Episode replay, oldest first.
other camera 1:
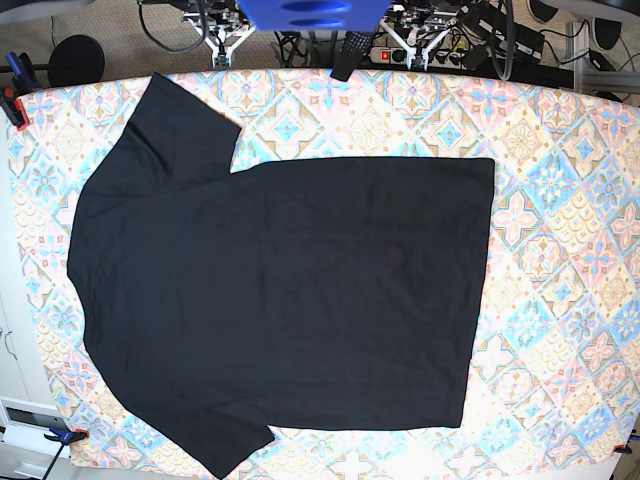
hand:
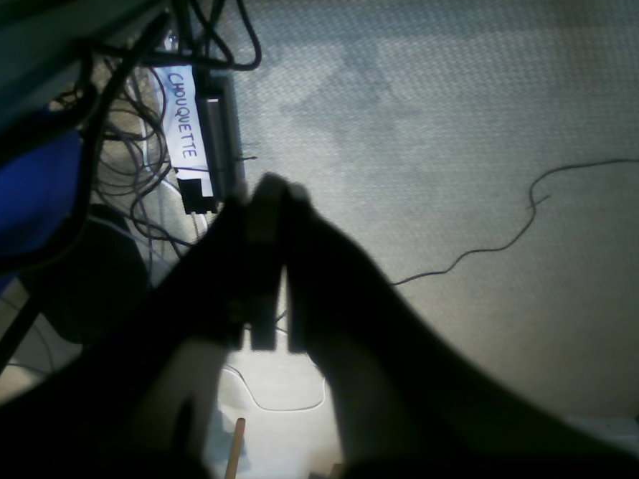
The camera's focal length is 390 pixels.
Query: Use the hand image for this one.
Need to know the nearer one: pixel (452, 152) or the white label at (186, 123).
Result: the white label at (186, 123)
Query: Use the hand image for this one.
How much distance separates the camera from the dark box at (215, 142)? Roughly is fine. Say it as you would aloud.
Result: fifty-seven centimetres
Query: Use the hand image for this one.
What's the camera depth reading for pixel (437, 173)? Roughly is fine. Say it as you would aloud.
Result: seventy-five centimetres
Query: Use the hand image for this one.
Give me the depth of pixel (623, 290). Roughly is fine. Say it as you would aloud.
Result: ninety-eight centimetres
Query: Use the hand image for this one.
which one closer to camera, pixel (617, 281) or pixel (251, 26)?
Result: pixel (251, 26)
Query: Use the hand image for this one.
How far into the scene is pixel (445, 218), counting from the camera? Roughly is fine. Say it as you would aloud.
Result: eighty-one centimetres
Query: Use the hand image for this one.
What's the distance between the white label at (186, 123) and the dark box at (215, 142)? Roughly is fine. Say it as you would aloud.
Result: five centimetres
